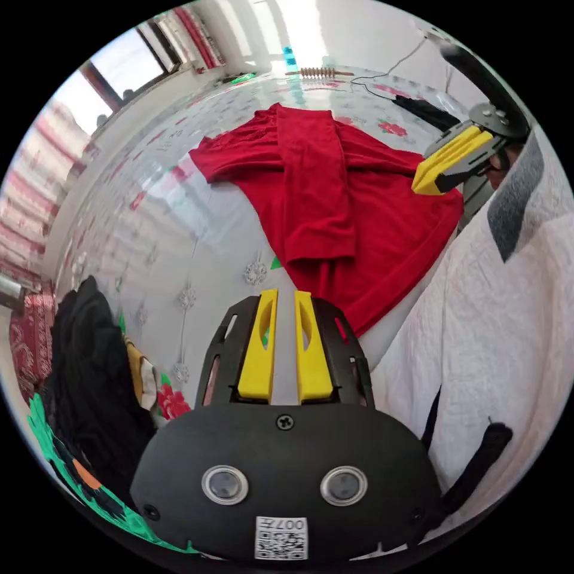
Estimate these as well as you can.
Need to know the nearer one: point (278, 219) or point (404, 277).
Options: point (278, 219) | point (404, 277)
point (404, 277)
What's the depth to point (420, 246)?
Options: 330 mm | 186 mm
186 mm
distance from point (404, 277) to point (420, 246)?
Options: 242 mm | 118 mm | 57 mm | 28 mm
57 mm
Quick sanity check: point (348, 174) more than 400 mm out from the camera?
Options: No | Yes
No
Estimate the camera's range to point (226, 222).
Options: 245 mm | 448 mm
245 mm
From this vantage point, how far off is point (210, 274)?
Options: 120 mm | 443 mm | 231 mm | 63 mm
231 mm
How much distance separates the camera from point (159, 307)?
Options: 235 mm | 337 mm
235 mm
